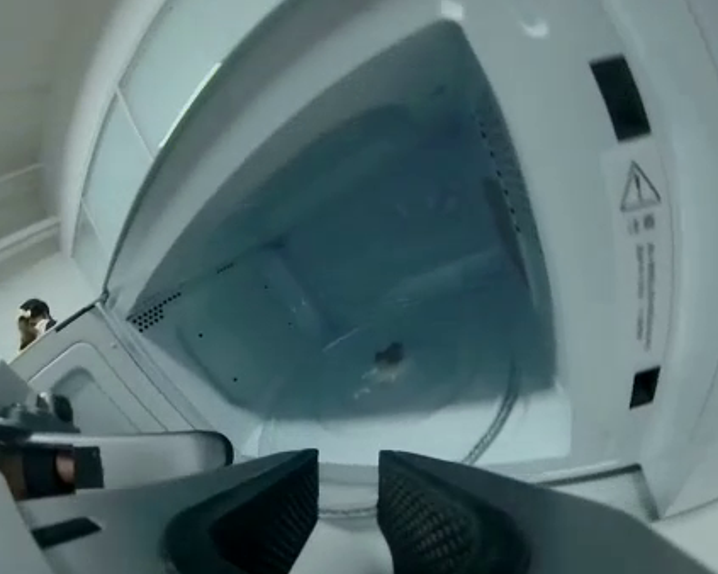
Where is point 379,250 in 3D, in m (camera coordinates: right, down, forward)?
(0.027, -0.048, 0.338)

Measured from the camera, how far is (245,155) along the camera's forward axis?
8.7 centimetres

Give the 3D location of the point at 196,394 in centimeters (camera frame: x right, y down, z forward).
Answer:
(-16.1, 10.3, 21.1)

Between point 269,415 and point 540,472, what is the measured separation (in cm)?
26.7

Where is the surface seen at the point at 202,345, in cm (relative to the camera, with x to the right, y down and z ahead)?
(-16.7, 5.9, 24.1)

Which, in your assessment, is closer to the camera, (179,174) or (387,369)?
(179,174)

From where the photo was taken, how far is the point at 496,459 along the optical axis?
12.0 cm

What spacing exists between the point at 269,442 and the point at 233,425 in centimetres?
4.4

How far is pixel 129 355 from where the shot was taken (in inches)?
6.90

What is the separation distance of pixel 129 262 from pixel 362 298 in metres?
0.287

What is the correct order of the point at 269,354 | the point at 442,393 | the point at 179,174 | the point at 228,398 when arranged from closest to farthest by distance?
the point at 179,174 → the point at 442,393 → the point at 228,398 → the point at 269,354

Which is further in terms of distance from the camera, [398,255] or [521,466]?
[398,255]

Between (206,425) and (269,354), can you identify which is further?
(269,354)

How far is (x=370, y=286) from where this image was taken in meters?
0.363

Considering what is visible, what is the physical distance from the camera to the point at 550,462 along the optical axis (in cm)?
10.2

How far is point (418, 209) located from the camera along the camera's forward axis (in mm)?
297

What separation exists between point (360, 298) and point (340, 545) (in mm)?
299

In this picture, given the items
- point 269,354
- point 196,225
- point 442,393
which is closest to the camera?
point 196,225

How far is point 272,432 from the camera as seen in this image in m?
0.235

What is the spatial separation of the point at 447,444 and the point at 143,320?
273mm

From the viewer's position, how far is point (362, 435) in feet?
0.622

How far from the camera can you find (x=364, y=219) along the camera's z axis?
0.324 m

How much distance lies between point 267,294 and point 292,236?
0.092 m
